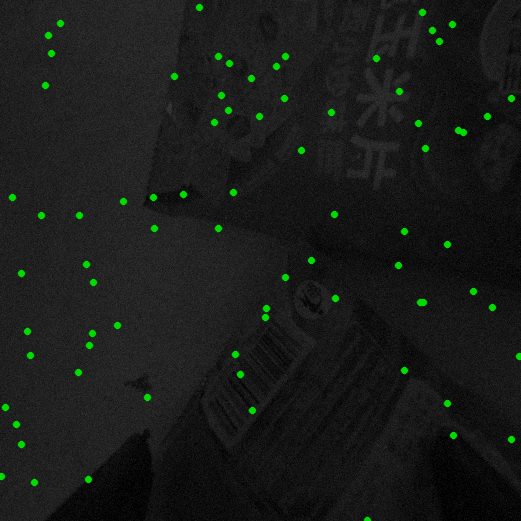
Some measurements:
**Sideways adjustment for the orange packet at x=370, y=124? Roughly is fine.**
3 cm right

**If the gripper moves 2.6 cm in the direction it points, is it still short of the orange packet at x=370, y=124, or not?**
yes

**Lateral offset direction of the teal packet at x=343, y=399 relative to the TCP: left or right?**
right

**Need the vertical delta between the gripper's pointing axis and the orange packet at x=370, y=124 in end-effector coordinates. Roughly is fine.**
7 cm up

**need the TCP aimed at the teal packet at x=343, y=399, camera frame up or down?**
up

